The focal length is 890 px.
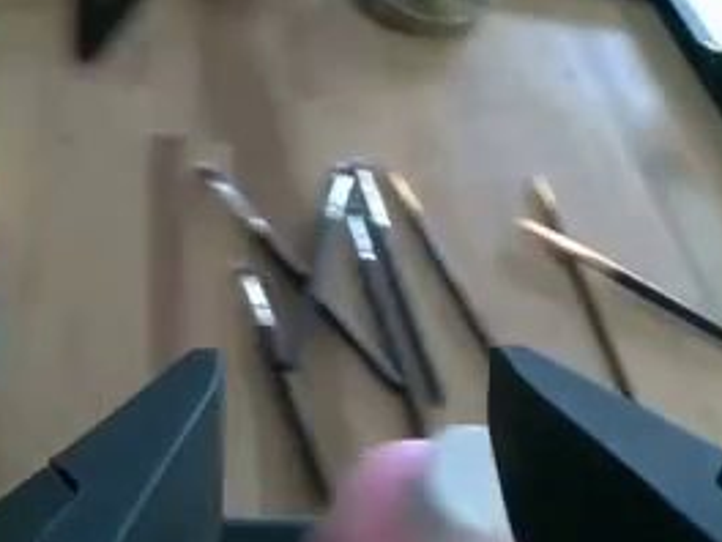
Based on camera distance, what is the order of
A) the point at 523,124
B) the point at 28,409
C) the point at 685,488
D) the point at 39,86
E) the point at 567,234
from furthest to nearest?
the point at 523,124 → the point at 567,234 → the point at 39,86 → the point at 28,409 → the point at 685,488

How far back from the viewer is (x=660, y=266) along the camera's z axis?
524 mm

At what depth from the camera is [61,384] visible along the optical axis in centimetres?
36.2

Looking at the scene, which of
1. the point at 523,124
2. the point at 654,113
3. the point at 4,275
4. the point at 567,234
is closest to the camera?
the point at 4,275

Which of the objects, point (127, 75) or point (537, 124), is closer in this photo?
point (127, 75)

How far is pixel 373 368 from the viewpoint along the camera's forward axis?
0.416 metres

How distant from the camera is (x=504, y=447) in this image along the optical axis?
0.102m

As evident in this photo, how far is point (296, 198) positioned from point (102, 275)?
4.59 inches

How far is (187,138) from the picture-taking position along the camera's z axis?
18.67 inches

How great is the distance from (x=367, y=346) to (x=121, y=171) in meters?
0.154

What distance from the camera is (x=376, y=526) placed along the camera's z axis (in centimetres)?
20.8

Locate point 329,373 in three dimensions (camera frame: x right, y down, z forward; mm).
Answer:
(-15, 46, 407)

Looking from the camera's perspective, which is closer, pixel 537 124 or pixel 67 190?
pixel 67 190

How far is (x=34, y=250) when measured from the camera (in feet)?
1.307

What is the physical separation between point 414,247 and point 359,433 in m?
0.120

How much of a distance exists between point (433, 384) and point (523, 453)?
323 millimetres

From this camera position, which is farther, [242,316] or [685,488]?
[242,316]

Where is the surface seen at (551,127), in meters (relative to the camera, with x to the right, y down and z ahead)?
(0.121, -0.093, 0.579)

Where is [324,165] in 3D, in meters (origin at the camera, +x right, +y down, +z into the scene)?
(-0.022, -0.059, 0.493)

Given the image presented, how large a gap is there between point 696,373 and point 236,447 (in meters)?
0.250

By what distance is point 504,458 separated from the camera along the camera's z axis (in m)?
0.103

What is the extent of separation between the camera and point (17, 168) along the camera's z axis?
425 mm

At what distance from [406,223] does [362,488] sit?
0.279 metres
